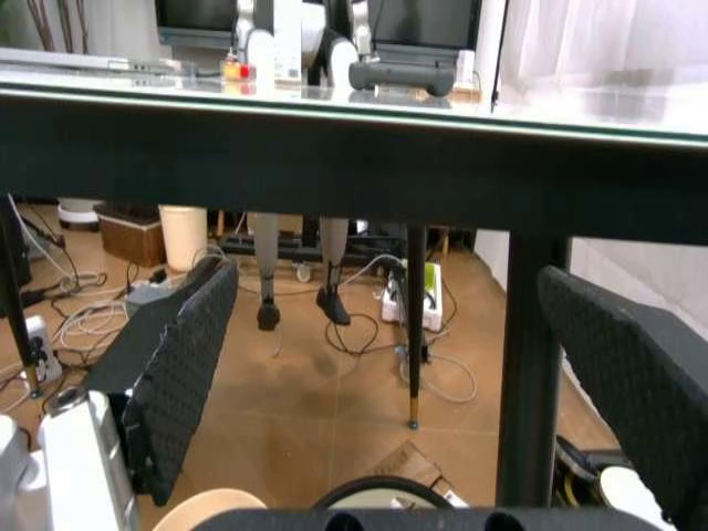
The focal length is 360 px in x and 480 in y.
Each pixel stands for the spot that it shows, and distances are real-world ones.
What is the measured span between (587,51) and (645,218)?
1354 mm

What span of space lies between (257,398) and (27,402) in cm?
74.6

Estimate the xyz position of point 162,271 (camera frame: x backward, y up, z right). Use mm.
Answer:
(-1875, -13, -997)

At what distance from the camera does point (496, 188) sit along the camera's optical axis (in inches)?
7.56

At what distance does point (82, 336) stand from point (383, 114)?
5.707 feet

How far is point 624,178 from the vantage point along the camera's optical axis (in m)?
0.190

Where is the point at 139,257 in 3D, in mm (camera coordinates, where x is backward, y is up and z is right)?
(-2021, 48, -1202)

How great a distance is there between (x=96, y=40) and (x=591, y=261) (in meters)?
3.130

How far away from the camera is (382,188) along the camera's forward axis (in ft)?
0.638

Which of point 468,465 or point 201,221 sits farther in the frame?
point 201,221

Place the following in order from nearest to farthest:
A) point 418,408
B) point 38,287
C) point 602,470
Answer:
point 602,470, point 418,408, point 38,287

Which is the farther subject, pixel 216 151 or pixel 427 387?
pixel 427 387

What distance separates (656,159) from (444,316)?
1.654 meters

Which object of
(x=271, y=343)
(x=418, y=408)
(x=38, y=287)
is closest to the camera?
(x=418, y=408)

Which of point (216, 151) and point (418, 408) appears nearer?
point (216, 151)

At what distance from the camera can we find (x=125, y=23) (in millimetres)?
2438

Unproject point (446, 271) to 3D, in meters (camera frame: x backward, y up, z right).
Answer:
(-2.247, -0.015, 0.597)

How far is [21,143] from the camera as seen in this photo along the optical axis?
192mm

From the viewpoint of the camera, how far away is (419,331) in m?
1.077

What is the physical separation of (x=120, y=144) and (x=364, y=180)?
0.434 ft

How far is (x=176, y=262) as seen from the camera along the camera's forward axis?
196.8 centimetres

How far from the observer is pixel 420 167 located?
0.620 feet

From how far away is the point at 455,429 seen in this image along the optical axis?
47.52 inches
